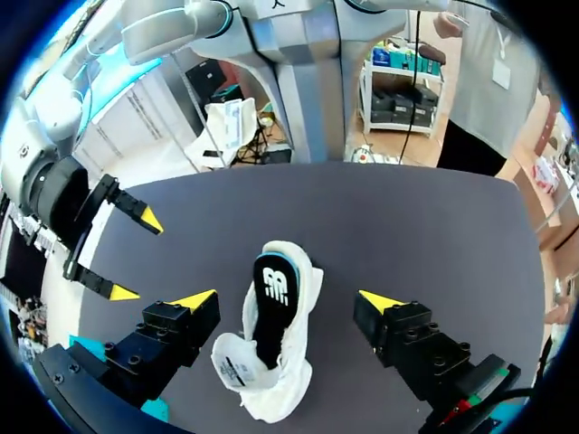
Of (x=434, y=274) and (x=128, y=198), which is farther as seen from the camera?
(x=434, y=274)

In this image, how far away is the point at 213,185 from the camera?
1.641 feet

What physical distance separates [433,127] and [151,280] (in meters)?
2.36

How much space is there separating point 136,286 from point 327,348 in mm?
495

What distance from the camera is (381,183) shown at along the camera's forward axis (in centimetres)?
39.3

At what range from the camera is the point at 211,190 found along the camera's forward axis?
1.618ft

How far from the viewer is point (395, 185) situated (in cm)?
38.1

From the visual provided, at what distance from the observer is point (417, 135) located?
1.52 meters

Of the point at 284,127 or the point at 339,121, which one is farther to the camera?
the point at 284,127

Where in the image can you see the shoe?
(270, 336)

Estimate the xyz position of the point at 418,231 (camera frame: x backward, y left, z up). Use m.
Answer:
(-0.315, -0.258, -0.021)

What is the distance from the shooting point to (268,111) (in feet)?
6.57

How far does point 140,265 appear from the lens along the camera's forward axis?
413mm

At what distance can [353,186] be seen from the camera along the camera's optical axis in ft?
1.32

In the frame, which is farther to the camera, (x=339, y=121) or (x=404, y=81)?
(x=404, y=81)

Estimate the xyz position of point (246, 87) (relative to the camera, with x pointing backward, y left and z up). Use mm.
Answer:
(-1916, 513, 1670)

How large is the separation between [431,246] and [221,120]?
5.080 feet

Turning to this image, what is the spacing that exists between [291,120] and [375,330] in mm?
776
